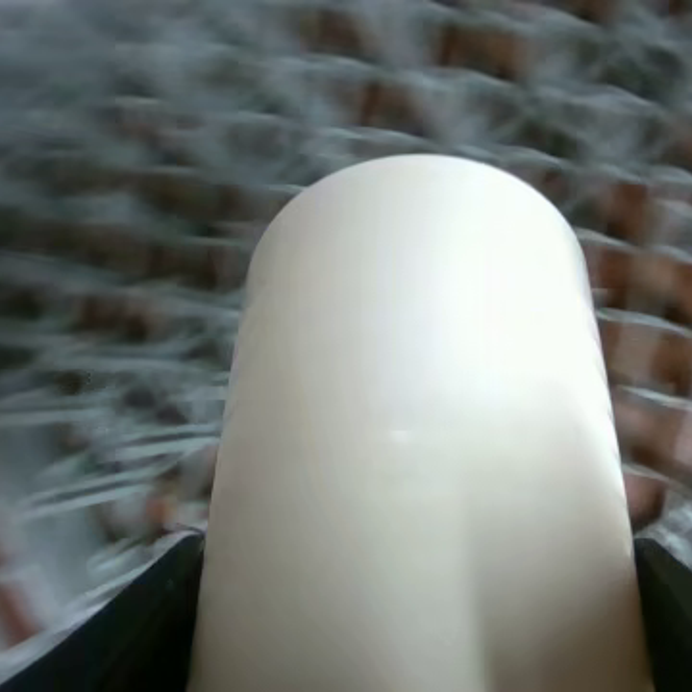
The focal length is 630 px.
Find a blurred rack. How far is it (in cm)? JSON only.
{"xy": [20, 289], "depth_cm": 39.3}
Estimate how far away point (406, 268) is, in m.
0.094
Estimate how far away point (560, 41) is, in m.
0.338
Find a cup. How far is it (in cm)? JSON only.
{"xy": [421, 385], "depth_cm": 8.5}
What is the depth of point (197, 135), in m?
0.378
